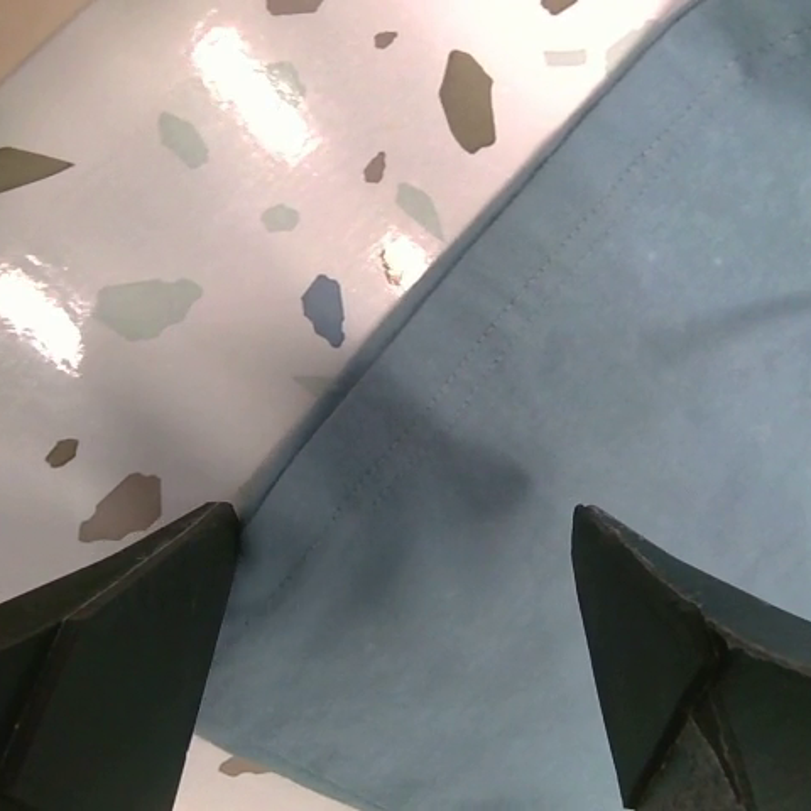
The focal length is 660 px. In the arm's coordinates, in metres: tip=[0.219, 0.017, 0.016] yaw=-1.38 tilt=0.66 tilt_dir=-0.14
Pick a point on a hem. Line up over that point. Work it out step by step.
Hem: at (374, 419)
Where the gripper would land: (391, 500)
Error right in the picture: about -0.004 m
Error up in the picture: about 0.020 m
Picture right, in the arm's axes = (cos(yaw), sin(yaw)) = (cos(-1.38), sin(-1.38)) = (0.190, -0.982)
Picture up, in the arm's axes = (-sin(yaw), cos(yaw)) = (0.982, 0.190)
Move = error right * picture right + error up * picture up = -0.004 * (0.190, -0.982) + 0.020 * (0.982, 0.190) = (0.019, 0.008) m
New position = tip + move = (0.219, 0.017) + (0.019, 0.008) = (0.238, 0.025) m
Length of the move = sqrt(0.019^2 + 0.008^2) = 0.021 m
Lined up before the move (within 0.02 m)? 0.021 >= 0.02, so no
